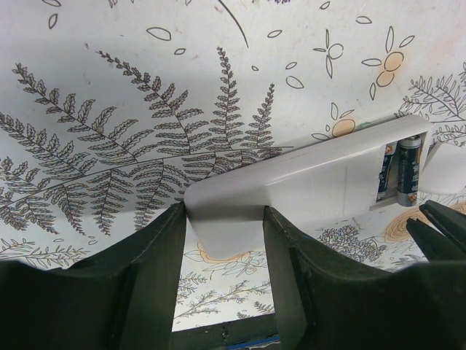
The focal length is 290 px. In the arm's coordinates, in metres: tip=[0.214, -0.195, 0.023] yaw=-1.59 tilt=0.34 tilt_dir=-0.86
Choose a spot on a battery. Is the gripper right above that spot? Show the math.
Battery: pixel (410, 146)
Spot straight below the gripper: (224, 212)
Error right in the image ≈ 0.095 m
Error up in the image ≈ 0.031 m
Image right, in the arm's axes = (cos(yaw), sin(yaw)) = (cos(-1.59), sin(-1.59)) = (-0.019, -1.000)
Image up, in the arm's axes = (-sin(yaw), cos(yaw)) = (1.000, -0.019)
Move = error right × image right + error up × image up = 0.095 × (-0.019, -1.000) + 0.031 × (1.000, -0.019) = (0.029, -0.096) m
Target = tip + move = (0.214, -0.195) + (0.029, -0.096) = (0.243, -0.291) m
Distance to move = √(0.029² + (-0.096)²) = 0.100 m
Lined up (within 0.02 m)? 0.100 ≥ 0.02, so no
